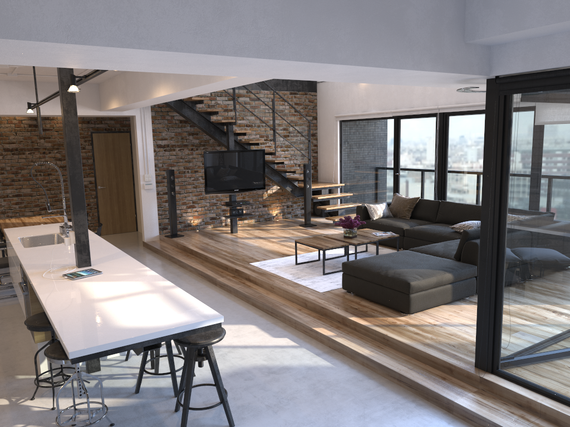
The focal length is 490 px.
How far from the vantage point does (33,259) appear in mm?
4304

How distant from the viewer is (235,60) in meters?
2.28

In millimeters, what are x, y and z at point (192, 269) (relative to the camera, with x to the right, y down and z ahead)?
(-1343, 701, 7153)

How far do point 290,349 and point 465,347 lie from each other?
4.92 ft

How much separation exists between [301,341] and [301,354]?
29 cm

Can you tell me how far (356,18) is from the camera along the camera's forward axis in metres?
2.50

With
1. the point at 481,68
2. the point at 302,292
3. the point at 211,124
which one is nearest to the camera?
the point at 481,68

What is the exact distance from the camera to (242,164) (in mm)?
8802

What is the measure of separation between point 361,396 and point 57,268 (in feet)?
8.45

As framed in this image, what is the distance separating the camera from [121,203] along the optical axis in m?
10.4

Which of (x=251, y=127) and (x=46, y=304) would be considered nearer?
(x=46, y=304)

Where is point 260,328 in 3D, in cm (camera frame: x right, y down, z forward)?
(-25, 109, 501)

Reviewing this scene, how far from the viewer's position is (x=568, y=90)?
2898mm

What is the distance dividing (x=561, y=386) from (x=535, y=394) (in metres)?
0.17

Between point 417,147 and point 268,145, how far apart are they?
307 centimetres

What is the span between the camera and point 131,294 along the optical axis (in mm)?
3241

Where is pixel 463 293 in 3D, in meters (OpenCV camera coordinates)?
(1.83, 0.74, 5.04)

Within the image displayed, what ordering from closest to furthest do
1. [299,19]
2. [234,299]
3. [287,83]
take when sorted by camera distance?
1. [299,19]
2. [234,299]
3. [287,83]

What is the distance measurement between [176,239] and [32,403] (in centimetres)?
508

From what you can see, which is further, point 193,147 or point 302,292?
point 193,147

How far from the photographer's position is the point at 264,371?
13.3 ft

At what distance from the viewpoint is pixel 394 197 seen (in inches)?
326

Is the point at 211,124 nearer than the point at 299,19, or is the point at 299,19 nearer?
the point at 299,19
